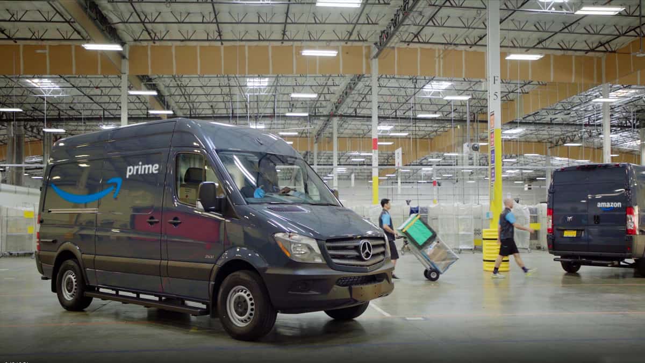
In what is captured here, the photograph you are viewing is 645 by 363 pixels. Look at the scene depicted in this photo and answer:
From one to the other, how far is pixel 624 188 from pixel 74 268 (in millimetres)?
10162

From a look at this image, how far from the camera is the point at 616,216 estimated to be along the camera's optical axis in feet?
36.9

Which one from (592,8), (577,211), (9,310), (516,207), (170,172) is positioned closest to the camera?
(170,172)

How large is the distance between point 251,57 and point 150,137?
623 inches

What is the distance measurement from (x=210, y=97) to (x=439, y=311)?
25727mm

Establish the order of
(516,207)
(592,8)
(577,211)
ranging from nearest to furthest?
(577,211)
(592,8)
(516,207)

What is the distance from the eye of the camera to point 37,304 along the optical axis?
27.6ft

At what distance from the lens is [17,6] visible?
62.0 ft

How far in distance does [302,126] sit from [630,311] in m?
30.1

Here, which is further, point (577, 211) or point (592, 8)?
point (592, 8)

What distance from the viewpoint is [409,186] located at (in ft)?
191

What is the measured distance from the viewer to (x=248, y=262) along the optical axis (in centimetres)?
559

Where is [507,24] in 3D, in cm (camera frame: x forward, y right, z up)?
(2152, 718, 609)

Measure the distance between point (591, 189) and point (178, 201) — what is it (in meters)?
8.98

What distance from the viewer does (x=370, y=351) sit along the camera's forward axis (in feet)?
17.5

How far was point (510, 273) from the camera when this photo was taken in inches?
508

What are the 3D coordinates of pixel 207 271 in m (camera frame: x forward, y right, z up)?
(5.91, -1.22, -0.96)

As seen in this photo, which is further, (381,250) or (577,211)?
(577,211)

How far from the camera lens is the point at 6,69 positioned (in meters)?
21.0

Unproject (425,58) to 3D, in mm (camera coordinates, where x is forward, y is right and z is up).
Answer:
(22688, 4211, 5013)

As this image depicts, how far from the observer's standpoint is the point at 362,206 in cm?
2317

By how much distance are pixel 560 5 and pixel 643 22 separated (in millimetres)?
3987
